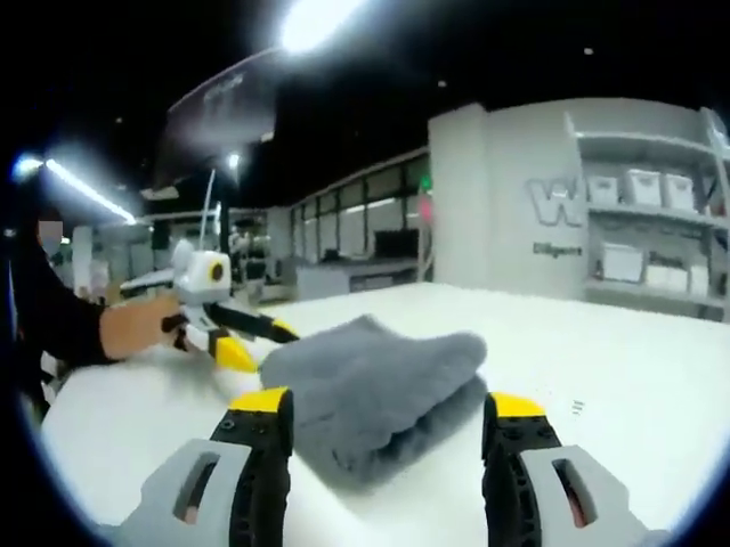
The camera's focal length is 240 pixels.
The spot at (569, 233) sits 1.84 metres from the camera.
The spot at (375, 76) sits 1.90 metres from the camera.
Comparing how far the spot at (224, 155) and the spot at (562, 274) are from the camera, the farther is the spot at (562, 274).
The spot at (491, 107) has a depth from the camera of 2.13 metres.
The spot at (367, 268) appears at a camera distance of 2.42 metres.
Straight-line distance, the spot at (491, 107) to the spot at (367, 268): 2.48 metres.
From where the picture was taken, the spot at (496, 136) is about 2.19 metres away.
